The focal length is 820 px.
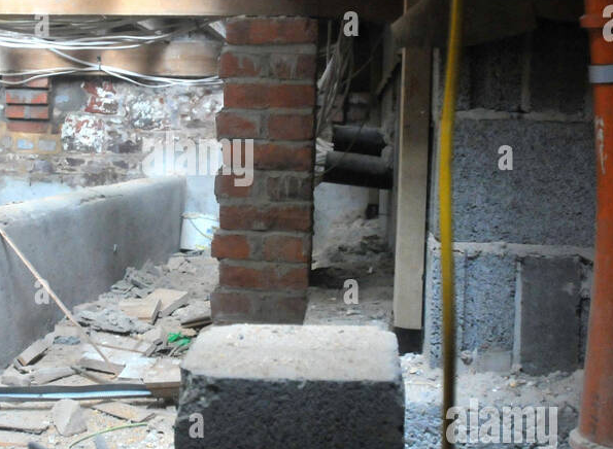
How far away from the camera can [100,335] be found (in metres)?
3.41

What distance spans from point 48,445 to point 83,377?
0.60 metres

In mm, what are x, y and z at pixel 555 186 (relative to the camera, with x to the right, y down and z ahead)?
(581, -90, 2036)

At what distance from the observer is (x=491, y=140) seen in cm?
204

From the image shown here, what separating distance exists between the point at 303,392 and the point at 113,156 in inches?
201

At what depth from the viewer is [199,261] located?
18.1ft

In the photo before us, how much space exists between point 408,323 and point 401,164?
1.50 feet

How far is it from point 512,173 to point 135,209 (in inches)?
120

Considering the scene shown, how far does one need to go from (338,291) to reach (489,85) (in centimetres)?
110

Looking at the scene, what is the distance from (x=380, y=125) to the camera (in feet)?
16.4

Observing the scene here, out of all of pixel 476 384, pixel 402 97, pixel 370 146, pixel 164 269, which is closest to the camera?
pixel 476 384

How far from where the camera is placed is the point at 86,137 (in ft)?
19.6

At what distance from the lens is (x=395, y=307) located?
7.71 feet

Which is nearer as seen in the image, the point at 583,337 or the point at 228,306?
the point at 583,337

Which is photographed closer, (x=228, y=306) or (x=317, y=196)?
(x=228, y=306)

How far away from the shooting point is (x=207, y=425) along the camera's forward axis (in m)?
1.15

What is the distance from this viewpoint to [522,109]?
2.03 m

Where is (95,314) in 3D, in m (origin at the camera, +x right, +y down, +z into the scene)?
(-0.96, 0.41, 3.65)

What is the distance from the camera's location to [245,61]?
2.68 m

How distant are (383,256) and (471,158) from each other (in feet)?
5.86

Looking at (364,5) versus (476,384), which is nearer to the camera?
(476,384)

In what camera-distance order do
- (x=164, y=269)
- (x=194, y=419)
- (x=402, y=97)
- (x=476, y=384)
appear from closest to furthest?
(x=194, y=419), (x=476, y=384), (x=402, y=97), (x=164, y=269)

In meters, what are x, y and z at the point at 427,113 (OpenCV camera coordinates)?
(0.33, -0.31, 2.33)
